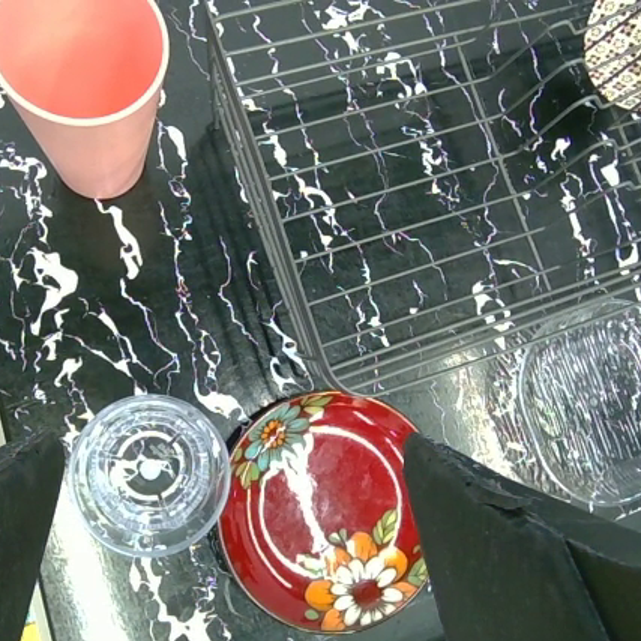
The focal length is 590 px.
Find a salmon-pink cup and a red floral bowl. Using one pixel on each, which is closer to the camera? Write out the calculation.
Salmon-pink cup: at (78, 66), depth ~ 34.6 cm
Red floral bowl: at (318, 532), depth ~ 39.5 cm
Depths: 34.6 < 39.5
Closer to the camera: salmon-pink cup
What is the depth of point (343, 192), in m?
0.432
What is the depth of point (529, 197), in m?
0.456
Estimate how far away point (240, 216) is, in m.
0.418
